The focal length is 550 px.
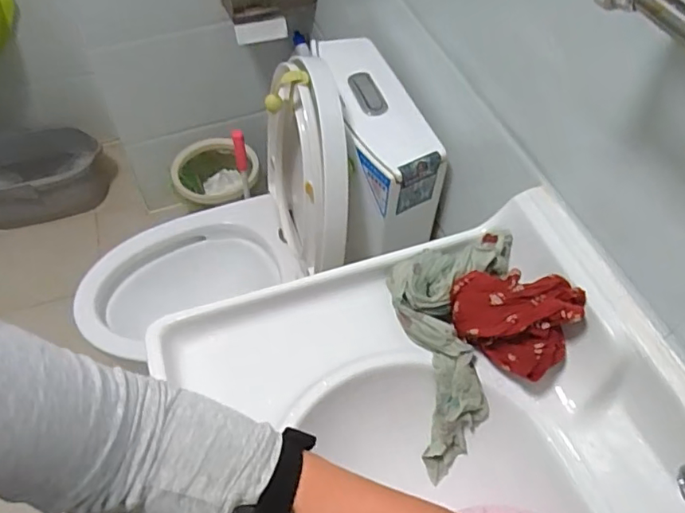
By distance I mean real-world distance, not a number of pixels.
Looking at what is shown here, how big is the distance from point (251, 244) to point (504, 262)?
70.0 centimetres

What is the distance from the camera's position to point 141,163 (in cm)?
166.5

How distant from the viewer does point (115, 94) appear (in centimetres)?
158.4

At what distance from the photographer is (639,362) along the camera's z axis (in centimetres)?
56.4

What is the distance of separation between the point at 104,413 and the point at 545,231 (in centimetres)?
53.4

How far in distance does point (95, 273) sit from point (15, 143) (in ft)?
2.60

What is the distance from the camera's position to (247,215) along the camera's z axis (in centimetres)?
121.5

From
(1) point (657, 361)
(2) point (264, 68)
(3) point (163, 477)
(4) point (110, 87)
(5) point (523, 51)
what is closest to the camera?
(3) point (163, 477)

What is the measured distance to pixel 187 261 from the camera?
123.5cm

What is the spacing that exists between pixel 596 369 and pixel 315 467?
1.255 feet

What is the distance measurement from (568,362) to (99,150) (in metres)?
1.49

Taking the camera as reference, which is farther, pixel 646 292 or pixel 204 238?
pixel 204 238

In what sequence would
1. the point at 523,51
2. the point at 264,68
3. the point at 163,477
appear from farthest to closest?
the point at 523,51
the point at 264,68
the point at 163,477

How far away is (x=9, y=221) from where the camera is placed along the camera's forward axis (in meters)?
1.63

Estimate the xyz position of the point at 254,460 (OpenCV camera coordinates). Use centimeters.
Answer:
(-5.0, 11.7, 31.7)

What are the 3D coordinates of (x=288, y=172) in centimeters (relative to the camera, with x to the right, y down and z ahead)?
(-11.1, -17.4, 114.5)

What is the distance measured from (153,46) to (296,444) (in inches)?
51.76

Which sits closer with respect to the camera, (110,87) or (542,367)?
(542,367)

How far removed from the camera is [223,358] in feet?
2.05

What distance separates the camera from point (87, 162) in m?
1.67

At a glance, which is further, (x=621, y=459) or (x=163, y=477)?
(x=621, y=459)

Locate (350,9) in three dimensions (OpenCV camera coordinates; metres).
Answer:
(0.018, -0.587, 1.315)

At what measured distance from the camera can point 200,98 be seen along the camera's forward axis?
1.56 metres
